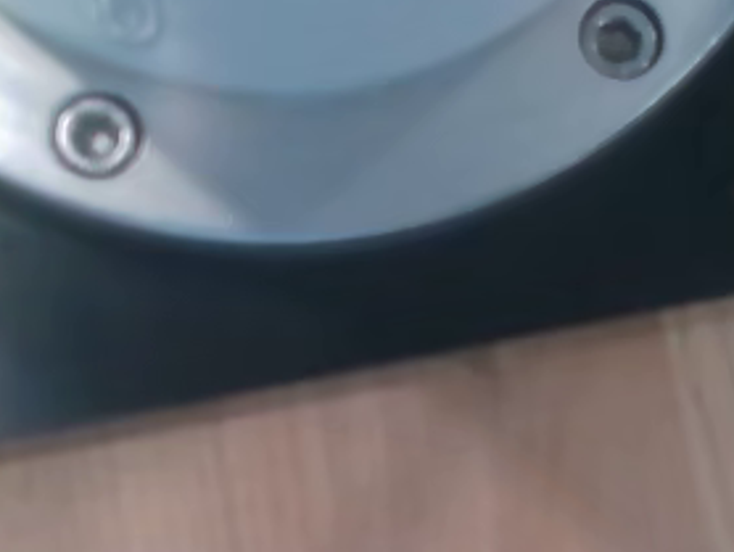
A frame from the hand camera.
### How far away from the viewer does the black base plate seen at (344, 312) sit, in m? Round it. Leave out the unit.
0.16

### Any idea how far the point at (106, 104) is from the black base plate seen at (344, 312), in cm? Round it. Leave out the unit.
3

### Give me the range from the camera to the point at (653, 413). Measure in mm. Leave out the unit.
174

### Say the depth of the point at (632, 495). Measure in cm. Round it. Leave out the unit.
17

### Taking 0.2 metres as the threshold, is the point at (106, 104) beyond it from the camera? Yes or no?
no

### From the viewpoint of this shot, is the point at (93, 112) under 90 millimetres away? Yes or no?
no

